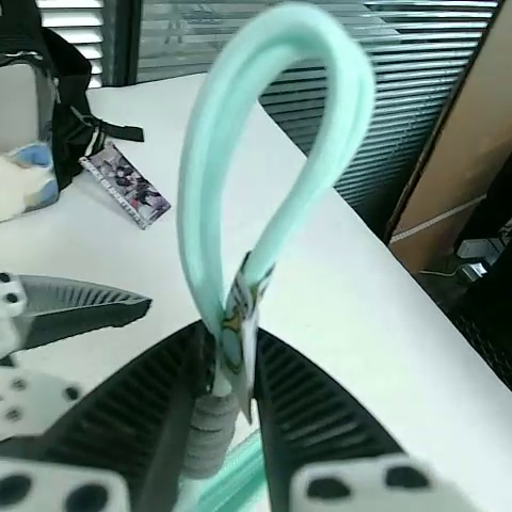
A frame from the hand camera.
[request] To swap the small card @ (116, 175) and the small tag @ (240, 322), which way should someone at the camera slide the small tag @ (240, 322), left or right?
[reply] left
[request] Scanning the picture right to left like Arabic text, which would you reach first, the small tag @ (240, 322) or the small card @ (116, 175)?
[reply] the small tag
